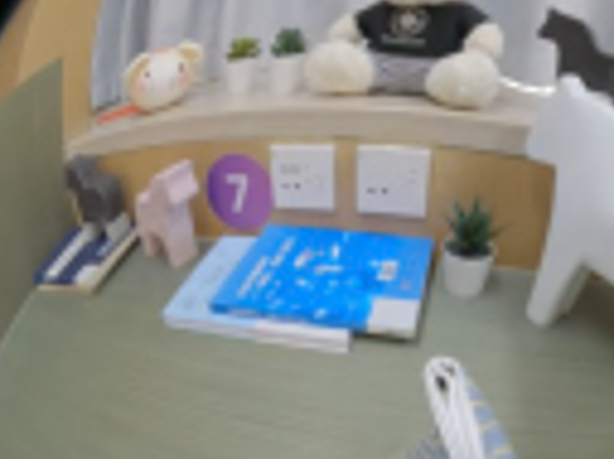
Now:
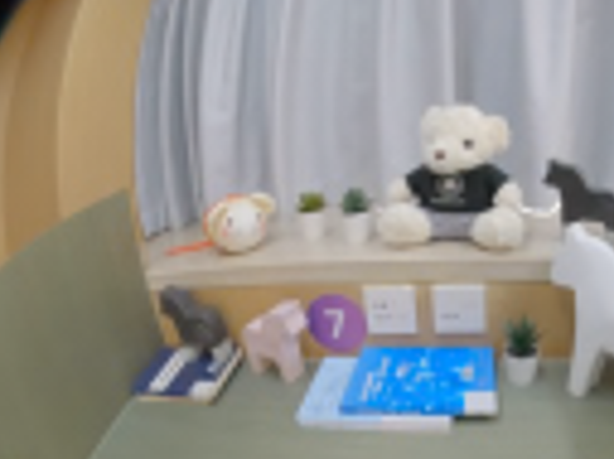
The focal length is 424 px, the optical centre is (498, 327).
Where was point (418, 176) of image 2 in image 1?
[372, 12]
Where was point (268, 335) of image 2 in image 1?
[153, 206]
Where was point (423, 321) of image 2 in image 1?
[342, 194]
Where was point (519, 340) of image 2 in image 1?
[468, 233]
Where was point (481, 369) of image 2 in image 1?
[408, 268]
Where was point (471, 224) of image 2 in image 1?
[427, 71]
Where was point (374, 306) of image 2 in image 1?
[283, 171]
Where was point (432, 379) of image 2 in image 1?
[337, 275]
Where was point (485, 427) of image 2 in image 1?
[397, 352]
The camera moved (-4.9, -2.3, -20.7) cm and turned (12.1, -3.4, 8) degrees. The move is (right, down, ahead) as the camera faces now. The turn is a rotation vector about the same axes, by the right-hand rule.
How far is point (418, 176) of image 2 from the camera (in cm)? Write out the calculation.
Match in image 1: (372, 12)
Lens distortion: too large to triangulate
Depth by eye ≈ 71.1 cm
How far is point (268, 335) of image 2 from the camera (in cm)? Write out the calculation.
Match in image 1: (153, 206)
Lens distortion: too large to triangulate
Depth by eye ≈ 65.2 cm
